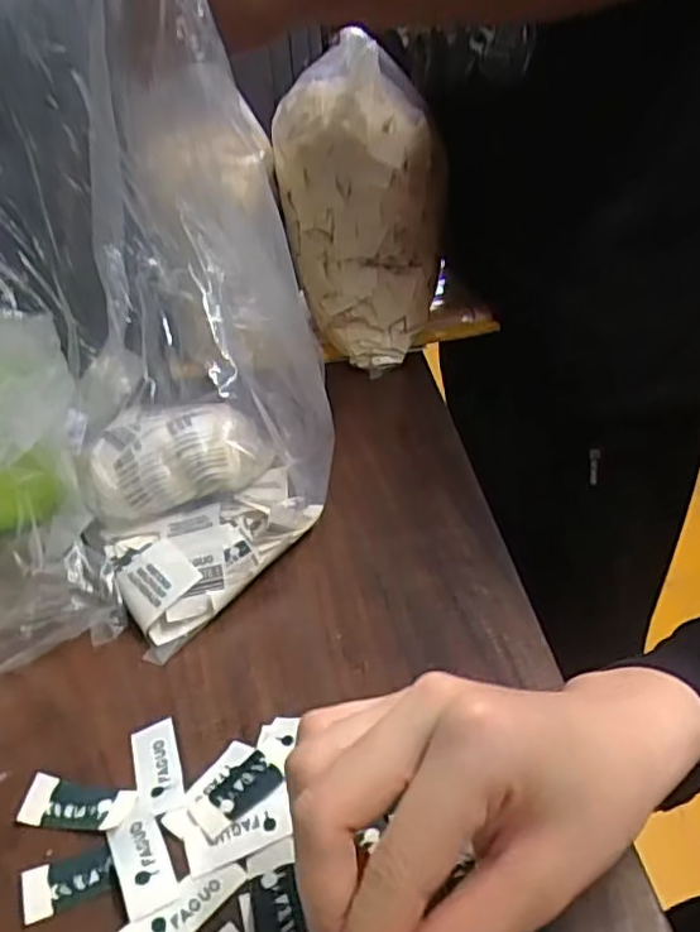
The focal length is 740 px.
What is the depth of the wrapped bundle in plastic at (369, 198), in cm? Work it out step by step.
Endpoints: (340, 31), (404, 358)
Actual size ≈ 28.3 cm
Apparent size = √((404 − 340)² + (358 − 31)²) = 333 px
Distance from the camera = focal length × actual size / apparent size = 740 × 28.3 / 333 = 62.9 cm
